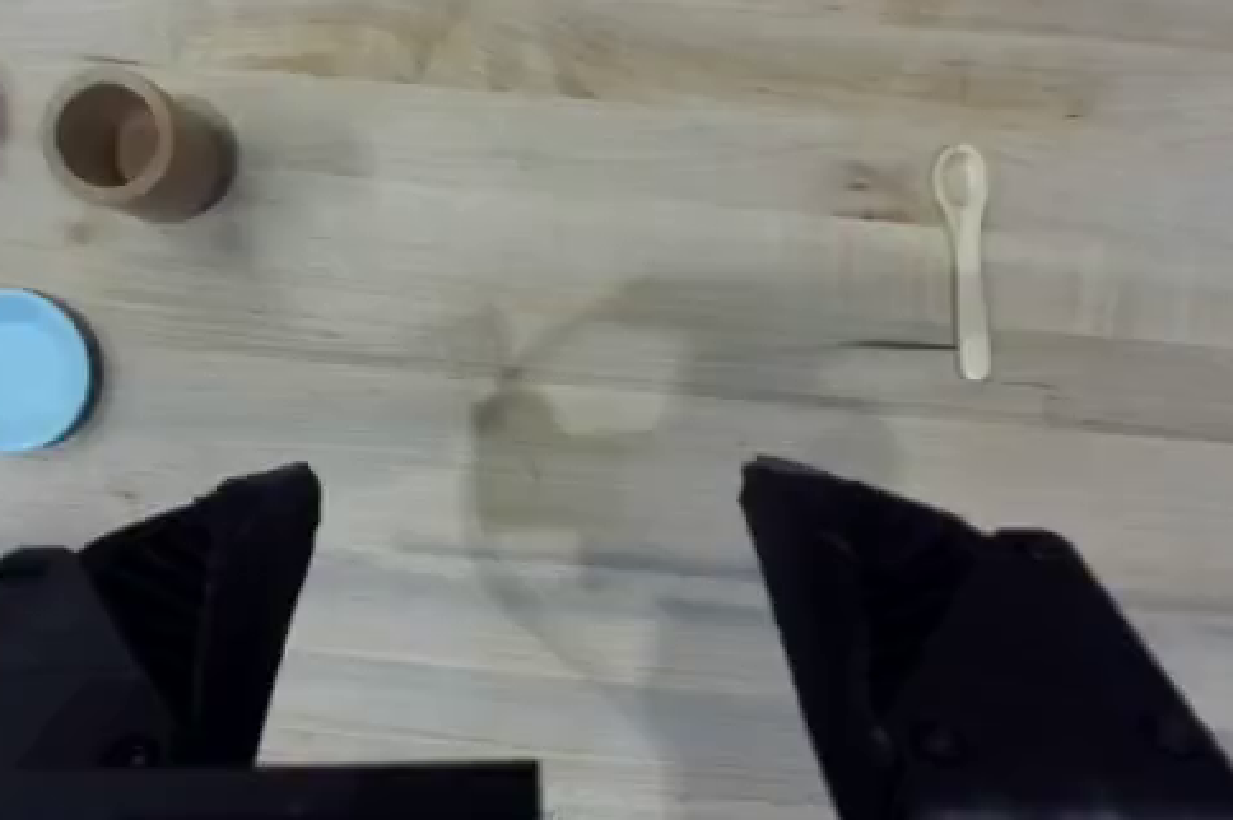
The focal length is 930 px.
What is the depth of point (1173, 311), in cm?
44.6
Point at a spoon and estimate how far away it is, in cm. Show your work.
Pixel: (961, 253)
Endpoints: (955, 146), (981, 379)
Apparent size = sqrt((981 - 955)^2 + (379 - 146)^2) = 234 px
Actual size: about 11.2 cm
Distance from the camera = focal length * actual size / apparent size = 930 * 11.2 / 234 = 44.5 cm
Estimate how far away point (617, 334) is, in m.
0.451
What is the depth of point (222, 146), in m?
0.440
